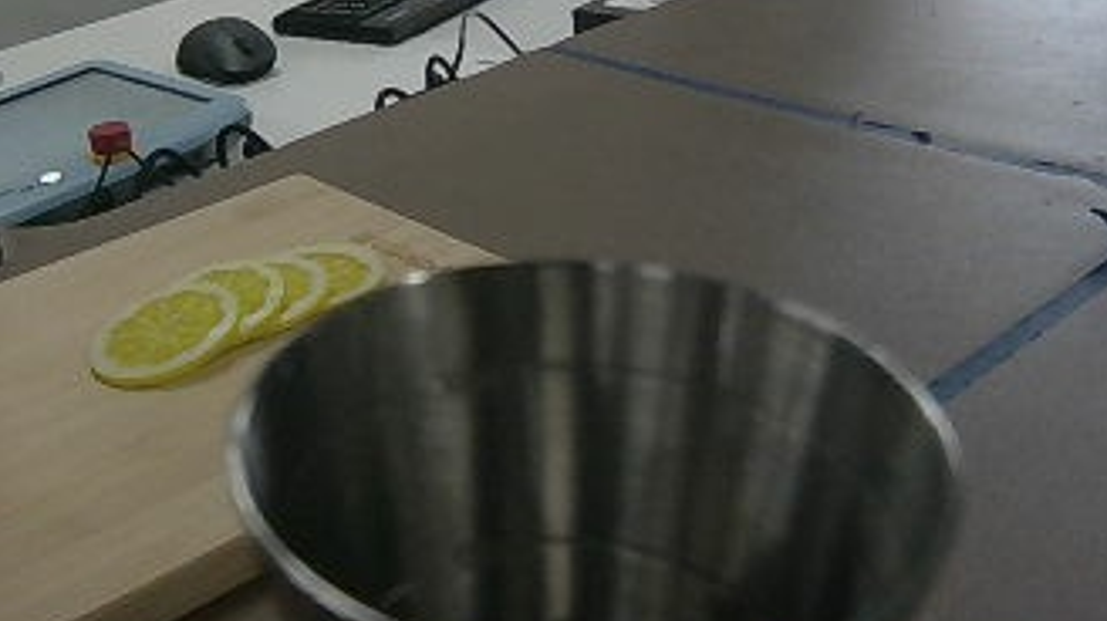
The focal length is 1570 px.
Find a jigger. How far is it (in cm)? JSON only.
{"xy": [602, 524], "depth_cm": 16.1}
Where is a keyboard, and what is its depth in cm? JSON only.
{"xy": [399, 1], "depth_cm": 141.4}
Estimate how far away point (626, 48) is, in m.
0.931
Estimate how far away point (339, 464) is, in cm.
15.1
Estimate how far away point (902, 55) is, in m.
0.872
